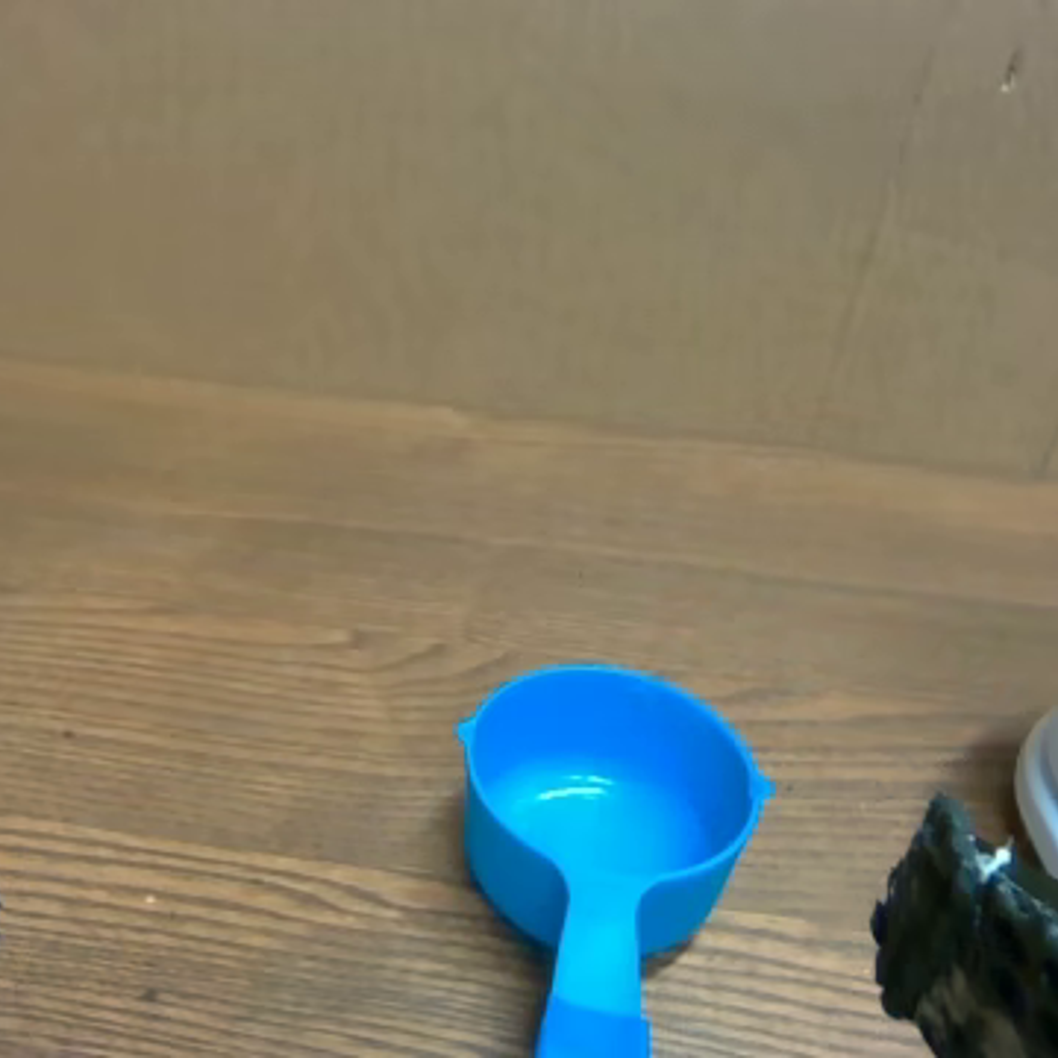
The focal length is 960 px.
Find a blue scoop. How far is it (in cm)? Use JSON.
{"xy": [618, 792], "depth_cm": 32.2}
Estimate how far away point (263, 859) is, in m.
0.298
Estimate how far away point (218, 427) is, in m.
0.565
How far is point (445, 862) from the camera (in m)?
0.302
